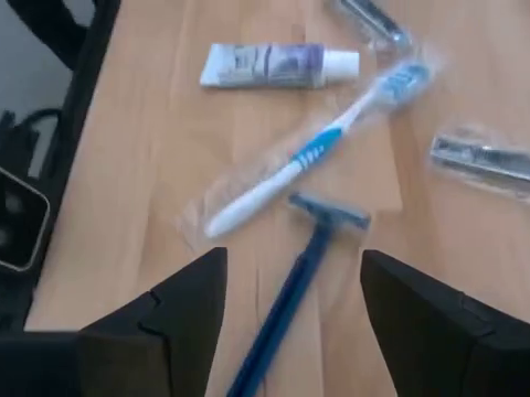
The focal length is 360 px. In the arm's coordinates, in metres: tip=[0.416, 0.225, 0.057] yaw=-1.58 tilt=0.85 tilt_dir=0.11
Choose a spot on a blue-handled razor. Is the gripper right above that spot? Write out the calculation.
Blue-handled razor: pixel (293, 280)
Going straight down, the gripper lands at: (310, 306)
Error right in the image ≈ -0.007 m
Error up in the image ≈ 0.010 m
Image right, in the arm's axes = (cos(yaw), sin(yaw)) = (cos(-1.58), sin(-1.58)) = (-0.009, -1.000)
Image up, in the arm's axes = (-sin(yaw), cos(yaw)) = (1.000, -0.009)
Move = error right × image right + error up × image up = -0.007 × (-0.009, -1.000) + 0.010 × (1.000, -0.009) = (0.010, 0.007) m
New position = tip + move = (0.416, 0.225) + (0.010, 0.007) = (0.426, 0.232) m
Length of the move = √(0.010² + 0.007²) = 0.012 m
Lined up (within 0.02 m)? 0.012 < 0.02, so yes
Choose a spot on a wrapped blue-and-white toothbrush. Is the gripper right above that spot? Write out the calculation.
Wrapped blue-and-white toothbrush: pixel (310, 154)
Going straight down, the gripper lands at: (310, 306)
Error right in the image ≈ 0.004 m
Error up in the image ≈ 0.078 m
Image right, in the arm's axes = (cos(yaw), sin(yaw)) = (cos(-1.58), sin(-1.58)) = (-0.009, -1.000)
Image up, in the arm's axes = (-sin(yaw), cos(yaw)) = (1.000, -0.009)
Move = error right × image right + error up × image up = 0.004 × (-0.009, -1.000) + 0.078 × (1.000, -0.009) = (0.078, -0.005) m
New position = tip + move = (0.416, 0.225) + (0.078, -0.005) = (0.494, 0.220) m
Length of the move = √(0.078² + (-0.005)²) = 0.078 m
Lined up (within 0.02 m)? 0.078 ≥ 0.02, so no
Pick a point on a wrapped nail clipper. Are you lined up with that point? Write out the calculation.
Wrapped nail clipper: pixel (525, 165)
Going straight down, the gripper lands at: (310, 306)
Error right in the image ≈ 0.116 m
Error up in the image ≈ 0.068 m
Image right, in the arm's axes = (cos(yaw), sin(yaw)) = (cos(-1.58), sin(-1.58)) = (-0.009, -1.000)
Image up, in the arm's axes = (-sin(yaw), cos(yaw)) = (1.000, -0.009)
Move = error right × image right + error up × image up = 0.116 × (-0.009, -1.000) + 0.068 × (1.000, -0.009) = (0.067, -0.117) m
New position = tip + move = (0.416, 0.225) + (0.067, -0.117) = (0.483, 0.108) m
Length of the move = √(0.067² + (-0.117)²) = 0.135 m
Lined up (within 0.02 m)? 0.135 ≥ 0.02, so no
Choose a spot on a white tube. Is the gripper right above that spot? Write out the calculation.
White tube: pixel (276, 64)
Going straight down, the gripper lands at: (310, 306)
Error right in the image ≈ -0.012 m
Error up in the image ≈ 0.140 m
Image right, in the arm's axes = (cos(yaw), sin(yaw)) = (cos(-1.58), sin(-1.58)) = (-0.009, -1.000)
Image up, in the arm's axes = (-sin(yaw), cos(yaw)) = (1.000, -0.009)
Move = error right × image right + error up × image up = -0.012 × (-0.009, -1.000) + 0.140 × (1.000, -0.009) = (0.140, 0.011) m
New position = tip + move = (0.416, 0.225) + (0.140, 0.011) = (0.556, 0.236) m
Length of the move = √(0.140² + 0.011²) = 0.140 m
Lined up (within 0.02 m)? 0.140 ≥ 0.02, so no
